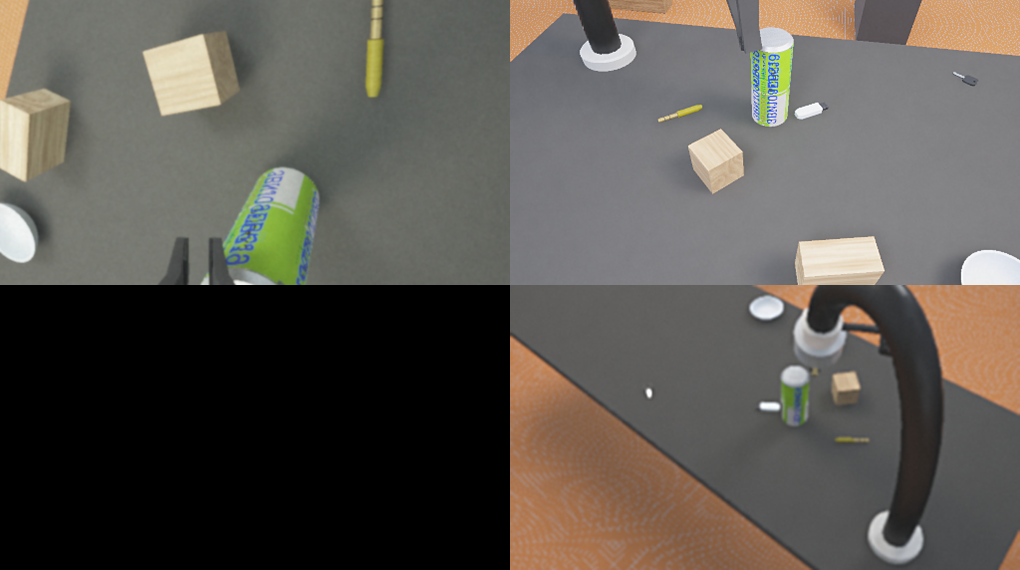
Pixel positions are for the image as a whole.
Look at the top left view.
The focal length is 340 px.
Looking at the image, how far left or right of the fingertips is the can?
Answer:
right by 3.9 centimeters
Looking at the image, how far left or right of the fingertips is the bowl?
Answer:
left by 25.2 centimeters
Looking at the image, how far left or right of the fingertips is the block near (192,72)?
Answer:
left by 0.6 centimeters
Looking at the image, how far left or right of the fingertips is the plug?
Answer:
right by 11.3 centimeters
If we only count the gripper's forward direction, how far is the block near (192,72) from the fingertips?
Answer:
about 9.7 centimeters
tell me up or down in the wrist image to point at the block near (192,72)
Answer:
up
